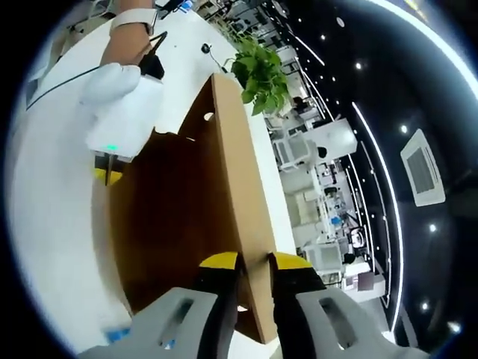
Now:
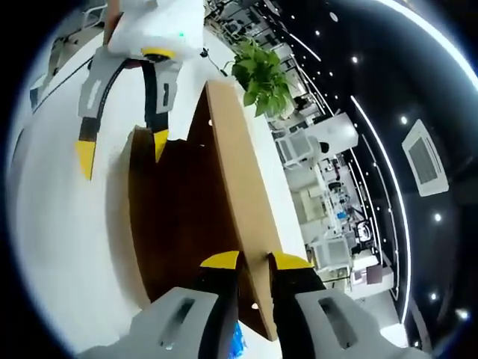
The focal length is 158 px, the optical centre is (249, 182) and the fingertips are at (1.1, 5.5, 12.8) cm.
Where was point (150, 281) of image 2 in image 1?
[135, 281]
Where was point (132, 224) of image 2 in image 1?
[117, 220]
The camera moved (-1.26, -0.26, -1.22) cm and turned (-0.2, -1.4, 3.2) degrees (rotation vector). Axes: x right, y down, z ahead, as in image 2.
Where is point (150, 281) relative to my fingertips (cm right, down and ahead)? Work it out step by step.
In image 1: (135, 281)
Lens distortion: too large to triangulate
Estimated depth ≈ 18.8 cm
Right of the camera ≈ -16.8 cm
Down from the camera ≈ 16.8 cm
Offset = (right, down, depth) − fingertips = (-16.8, 16.8, 18.8) − (1.1, 5.5, 12.8) = (-17.9, 11.3, 6.0) cm
Between the fingers? no
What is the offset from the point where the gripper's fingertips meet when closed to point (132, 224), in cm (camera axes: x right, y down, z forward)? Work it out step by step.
In image 1: (117, 220)
Lens distortion: too large to triangulate
Estimated depth ≈ 20.5 cm
Right of the camera ≈ -19.7 cm
Down from the camera ≈ 7.1 cm
Offset = (right, down, depth) − fingertips = (-19.7, 7.1, 20.5) − (1.1, 5.5, 12.8) = (-20.8, 1.6, 7.7) cm
Between the fingers? no
